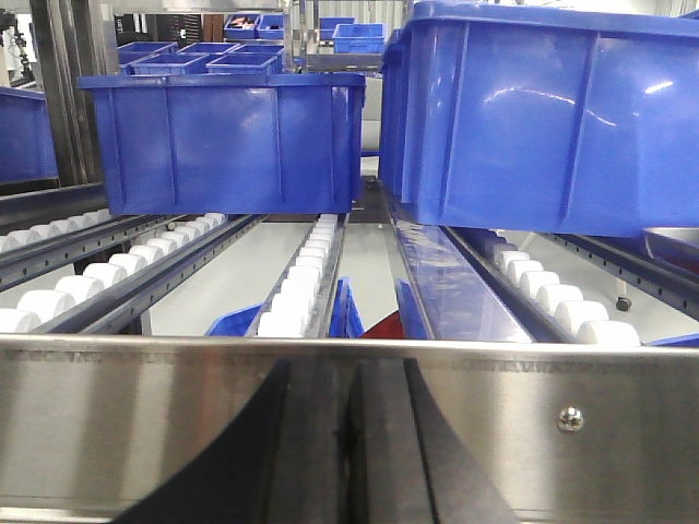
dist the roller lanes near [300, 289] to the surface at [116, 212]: 43.9 cm
